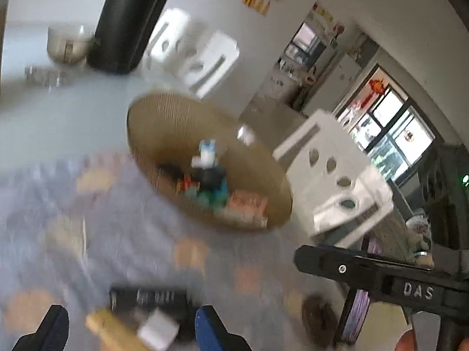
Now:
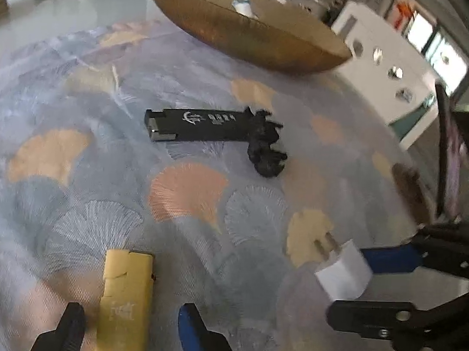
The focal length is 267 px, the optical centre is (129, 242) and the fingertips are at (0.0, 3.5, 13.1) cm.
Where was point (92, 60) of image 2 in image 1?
[67, 211]
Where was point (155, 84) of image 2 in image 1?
[114, 250]
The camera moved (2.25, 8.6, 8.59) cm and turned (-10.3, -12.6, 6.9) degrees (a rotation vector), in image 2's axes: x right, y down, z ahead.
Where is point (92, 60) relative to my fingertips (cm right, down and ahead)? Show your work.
In image 1: (67, 211)
Lens distortion: too large to triangulate
Depth ≈ 20.2 cm
Right of the camera ≈ -3.4 cm
Down from the camera ≈ -16.7 cm
From the fingertips = (right, down, depth) - fingertips = (-3.4, -16.7, 20.2) - (0.0, 3.5, 13.1) = (-3.4, -20.2, 7.1) cm
If I closed now, would that point be between the fingertips? no
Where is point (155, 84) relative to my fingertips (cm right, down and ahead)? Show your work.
In image 1: (114, 250)
Lens distortion: too large to triangulate
Depth ≈ 19.2 cm
Right of the camera ≈ 2.1 cm
Down from the camera ≈ -13.0 cm
From the fingertips = (right, down, depth) - fingertips = (2.1, -13.0, 19.2) - (0.0, 3.5, 13.1) = (2.1, -16.5, 6.1) cm
If I closed now, would that point be between the fingertips? no
